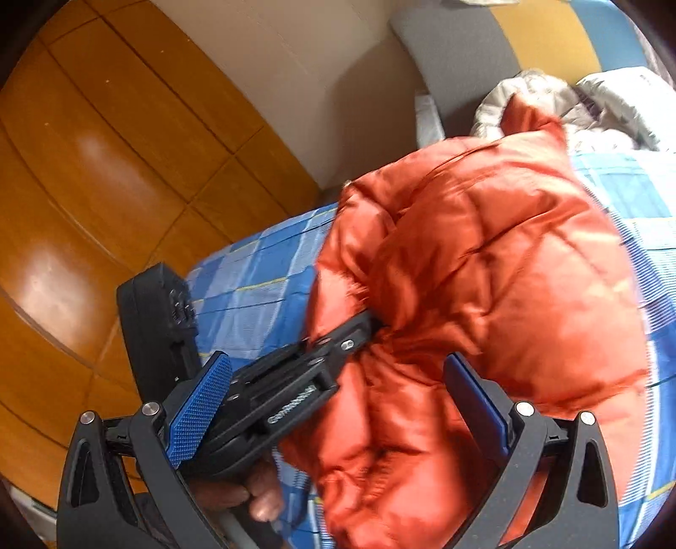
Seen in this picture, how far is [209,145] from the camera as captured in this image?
101.8cm

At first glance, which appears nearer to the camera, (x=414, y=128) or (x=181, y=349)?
(x=181, y=349)

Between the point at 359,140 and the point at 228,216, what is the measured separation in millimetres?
786

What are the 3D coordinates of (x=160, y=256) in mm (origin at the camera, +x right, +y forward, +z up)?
(-680, 846, 100)

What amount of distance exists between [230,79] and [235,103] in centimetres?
19.8

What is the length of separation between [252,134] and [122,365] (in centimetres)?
127.3

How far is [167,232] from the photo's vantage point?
87.0cm

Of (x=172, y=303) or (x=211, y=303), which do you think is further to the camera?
(x=211, y=303)

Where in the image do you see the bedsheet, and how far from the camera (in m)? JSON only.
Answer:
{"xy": [262, 287], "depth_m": 0.513}

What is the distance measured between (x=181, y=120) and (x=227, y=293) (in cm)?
94.5

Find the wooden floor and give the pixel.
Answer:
(93, 178)

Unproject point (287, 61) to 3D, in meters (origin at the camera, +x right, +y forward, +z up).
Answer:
(-0.252, 0.963, 1.122)

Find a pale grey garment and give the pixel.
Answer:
(549, 101)

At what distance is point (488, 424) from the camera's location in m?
0.071

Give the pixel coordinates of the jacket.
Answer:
(486, 270)

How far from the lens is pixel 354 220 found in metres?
0.214

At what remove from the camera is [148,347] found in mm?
106

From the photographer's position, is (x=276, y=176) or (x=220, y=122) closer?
(x=220, y=122)

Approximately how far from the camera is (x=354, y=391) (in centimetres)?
16.1

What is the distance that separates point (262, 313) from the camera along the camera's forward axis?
0.464 metres

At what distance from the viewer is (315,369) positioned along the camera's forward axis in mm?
125
